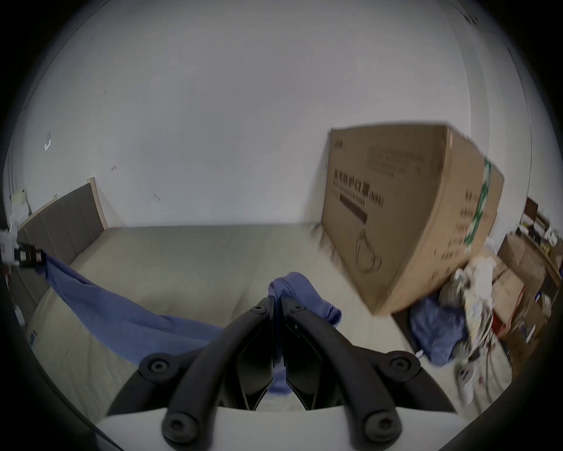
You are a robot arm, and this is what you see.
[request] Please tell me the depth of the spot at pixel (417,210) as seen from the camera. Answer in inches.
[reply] about 10.2 inches
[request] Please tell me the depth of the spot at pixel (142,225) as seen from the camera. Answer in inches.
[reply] about 32.0 inches
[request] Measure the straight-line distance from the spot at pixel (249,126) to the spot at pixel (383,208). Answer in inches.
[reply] about 25.3 inches
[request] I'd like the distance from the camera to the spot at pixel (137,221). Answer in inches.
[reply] about 31.4 inches
